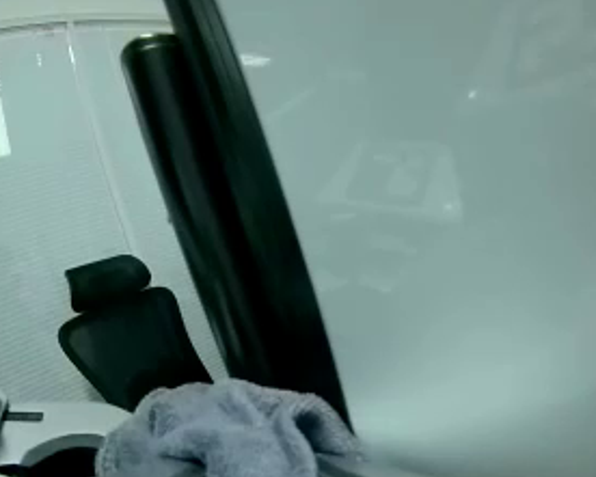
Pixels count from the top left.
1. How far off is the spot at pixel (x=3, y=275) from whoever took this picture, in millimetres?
909 mm.
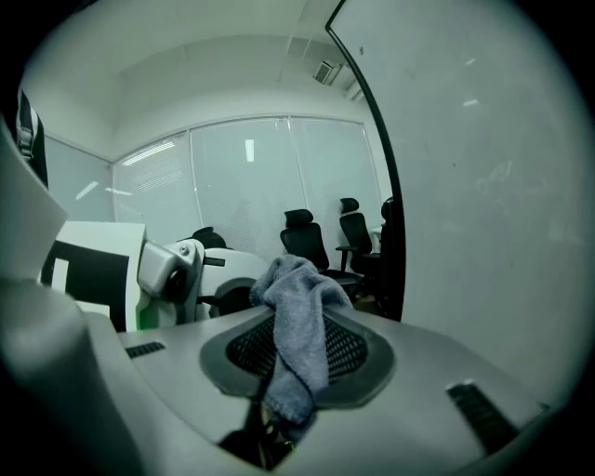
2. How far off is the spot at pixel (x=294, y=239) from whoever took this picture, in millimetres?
1327 mm.
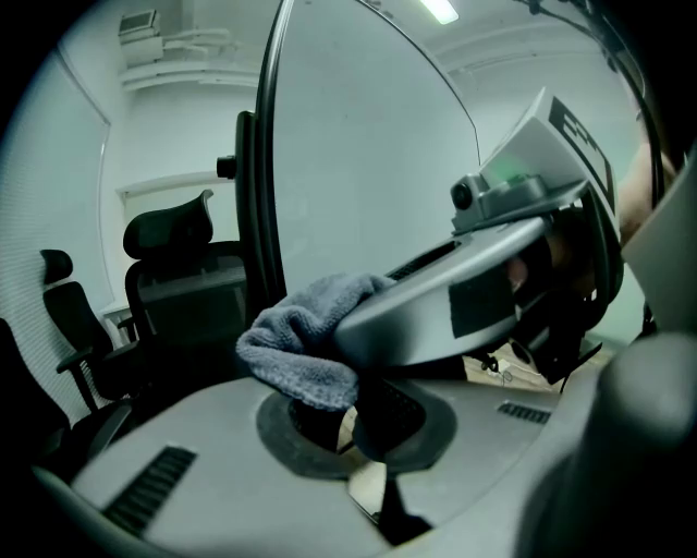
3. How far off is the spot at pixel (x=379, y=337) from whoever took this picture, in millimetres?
66 mm.
